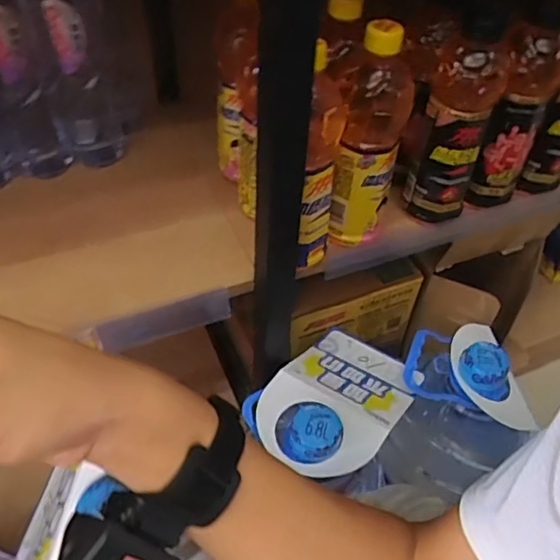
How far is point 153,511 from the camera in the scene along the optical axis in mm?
291

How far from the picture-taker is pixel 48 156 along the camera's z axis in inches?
25.29

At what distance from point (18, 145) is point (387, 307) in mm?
482

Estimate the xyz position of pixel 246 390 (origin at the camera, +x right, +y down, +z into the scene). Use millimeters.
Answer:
(-51, 167, 854)

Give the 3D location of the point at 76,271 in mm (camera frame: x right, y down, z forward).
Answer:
(-195, -8, 539)

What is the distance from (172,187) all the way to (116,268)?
151 mm

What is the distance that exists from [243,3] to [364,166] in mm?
184

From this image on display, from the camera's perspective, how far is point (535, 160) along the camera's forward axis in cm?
62.0

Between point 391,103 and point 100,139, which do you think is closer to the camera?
point 391,103

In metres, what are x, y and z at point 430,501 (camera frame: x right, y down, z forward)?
(0.133, 0.195, 0.498)

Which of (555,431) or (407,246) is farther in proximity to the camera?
(407,246)

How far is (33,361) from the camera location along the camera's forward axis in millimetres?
238

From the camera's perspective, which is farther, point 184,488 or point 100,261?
point 100,261

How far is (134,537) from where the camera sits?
0.283 meters

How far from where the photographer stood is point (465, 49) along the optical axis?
0.489 meters

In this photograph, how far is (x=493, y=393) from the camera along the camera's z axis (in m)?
0.600

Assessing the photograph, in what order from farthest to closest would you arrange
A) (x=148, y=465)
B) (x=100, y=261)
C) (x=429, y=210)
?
(x=429, y=210), (x=100, y=261), (x=148, y=465)

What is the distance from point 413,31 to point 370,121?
12.5 cm

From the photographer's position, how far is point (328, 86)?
17.70 inches

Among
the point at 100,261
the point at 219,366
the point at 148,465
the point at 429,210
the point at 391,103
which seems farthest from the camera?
the point at 219,366

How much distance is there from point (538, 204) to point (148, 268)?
467 mm

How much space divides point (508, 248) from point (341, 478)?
409 millimetres

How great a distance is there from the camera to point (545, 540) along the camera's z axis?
0.304 meters
